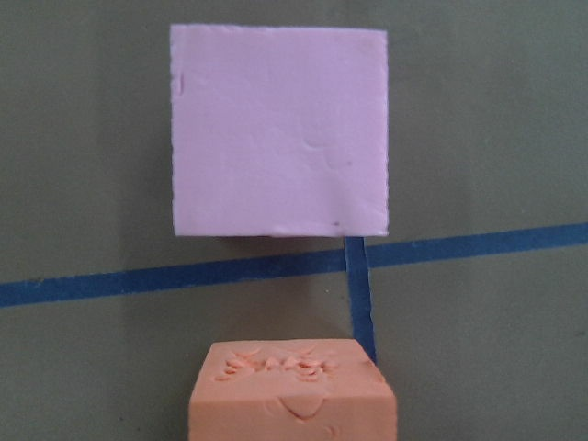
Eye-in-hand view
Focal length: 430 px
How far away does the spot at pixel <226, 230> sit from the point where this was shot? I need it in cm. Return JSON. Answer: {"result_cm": 10.8}
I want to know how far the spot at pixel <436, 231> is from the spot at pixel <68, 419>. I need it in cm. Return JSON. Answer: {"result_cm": 17.1}
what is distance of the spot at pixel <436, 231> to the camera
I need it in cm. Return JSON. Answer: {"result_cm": 18.2}
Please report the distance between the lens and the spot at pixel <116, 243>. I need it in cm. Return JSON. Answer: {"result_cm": 17.3}
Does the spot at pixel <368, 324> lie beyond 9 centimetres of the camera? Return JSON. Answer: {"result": true}
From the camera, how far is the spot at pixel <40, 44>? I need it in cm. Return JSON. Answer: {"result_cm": 16.7}
